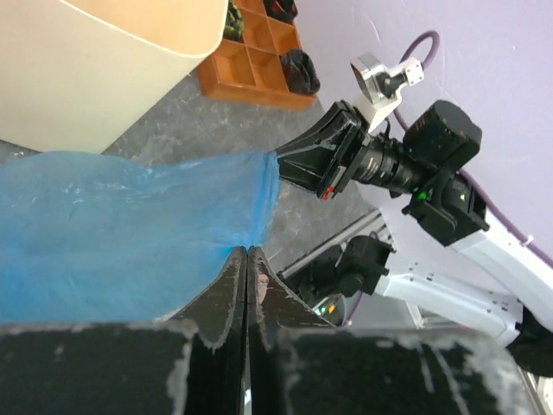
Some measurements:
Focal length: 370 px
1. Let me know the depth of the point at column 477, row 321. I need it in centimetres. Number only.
54.7
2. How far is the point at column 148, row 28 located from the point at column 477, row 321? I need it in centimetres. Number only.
57.9
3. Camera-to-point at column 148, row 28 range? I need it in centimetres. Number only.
41.0
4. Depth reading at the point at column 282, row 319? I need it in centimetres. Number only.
8.0
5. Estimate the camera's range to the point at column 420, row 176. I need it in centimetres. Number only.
46.3
